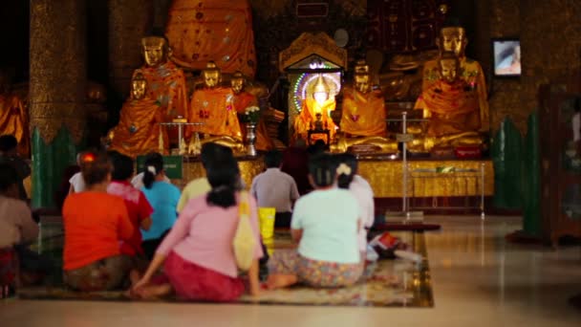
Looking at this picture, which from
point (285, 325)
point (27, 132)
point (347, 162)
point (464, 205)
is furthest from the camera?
point (27, 132)

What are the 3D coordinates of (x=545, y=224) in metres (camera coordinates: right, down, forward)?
(2.15, 0.51, 7.96)

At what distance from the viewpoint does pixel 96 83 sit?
14.5 m

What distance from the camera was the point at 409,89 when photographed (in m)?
15.0

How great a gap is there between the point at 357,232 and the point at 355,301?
780 mm

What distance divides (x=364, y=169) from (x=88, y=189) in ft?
22.5

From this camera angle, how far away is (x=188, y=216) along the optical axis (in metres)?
5.39

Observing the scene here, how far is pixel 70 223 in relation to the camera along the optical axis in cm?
562

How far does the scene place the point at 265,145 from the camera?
14.2 meters

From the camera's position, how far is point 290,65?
15789mm

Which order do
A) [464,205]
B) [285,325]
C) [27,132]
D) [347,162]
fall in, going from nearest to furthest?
[285,325] → [347,162] → [464,205] → [27,132]

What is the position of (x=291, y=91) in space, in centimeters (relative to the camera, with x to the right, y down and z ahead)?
(2, -124, 1625)

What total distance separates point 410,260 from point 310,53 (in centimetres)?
886

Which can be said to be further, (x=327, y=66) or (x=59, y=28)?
(x=327, y=66)

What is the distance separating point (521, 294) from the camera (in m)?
5.72

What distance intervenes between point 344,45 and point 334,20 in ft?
1.68

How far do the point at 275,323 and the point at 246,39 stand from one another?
11.2 m

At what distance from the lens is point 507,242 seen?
334 inches

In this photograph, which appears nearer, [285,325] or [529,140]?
[285,325]

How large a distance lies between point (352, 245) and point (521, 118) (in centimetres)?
658

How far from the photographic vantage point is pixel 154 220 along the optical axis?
680cm

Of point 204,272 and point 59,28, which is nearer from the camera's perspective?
point 204,272

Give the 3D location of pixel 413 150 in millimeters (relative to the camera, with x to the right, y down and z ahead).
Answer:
(1649, -173, 12672)
